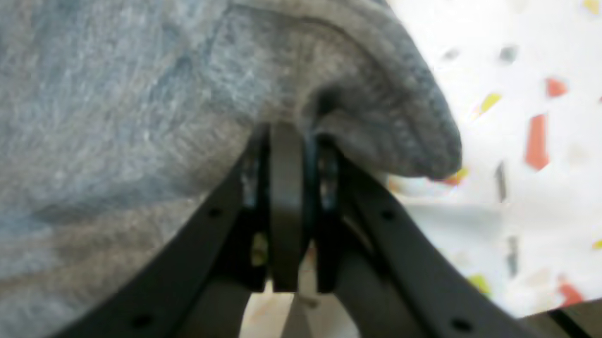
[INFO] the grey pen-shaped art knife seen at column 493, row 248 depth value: grey pen-shaped art knife not visible
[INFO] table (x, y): column 588, row 108
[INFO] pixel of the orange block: not in view
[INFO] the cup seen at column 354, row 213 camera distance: not found
